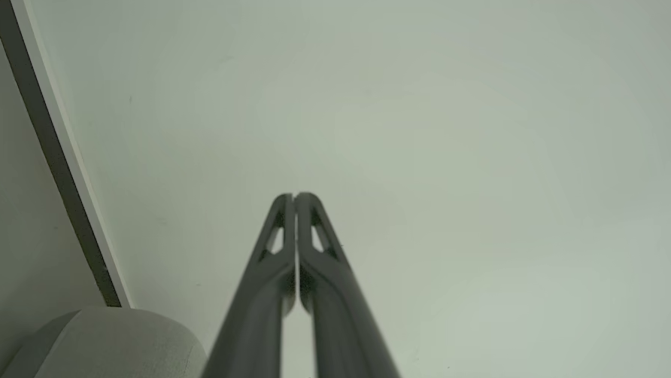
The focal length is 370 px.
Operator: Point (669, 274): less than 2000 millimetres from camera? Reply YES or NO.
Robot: YES
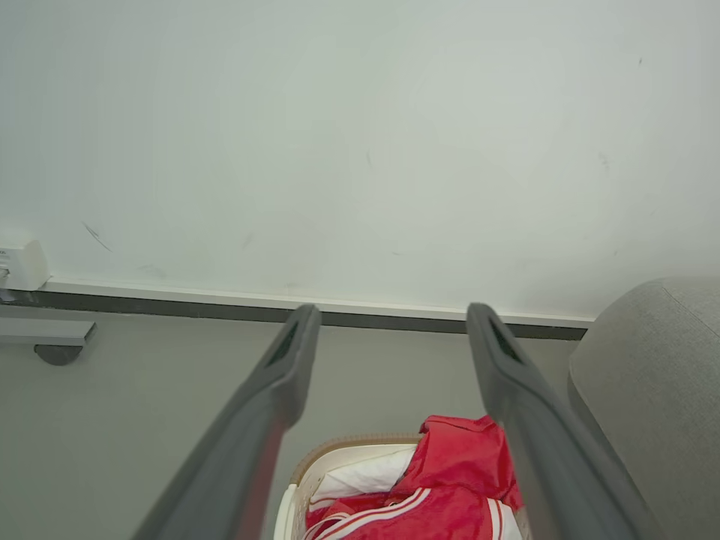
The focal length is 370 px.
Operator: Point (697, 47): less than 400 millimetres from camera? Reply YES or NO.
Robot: NO
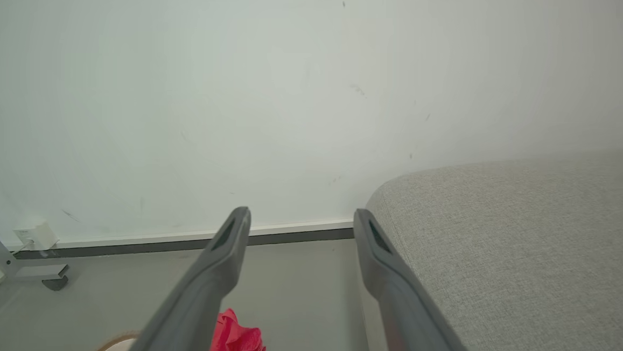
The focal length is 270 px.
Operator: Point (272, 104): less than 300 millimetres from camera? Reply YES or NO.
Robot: NO
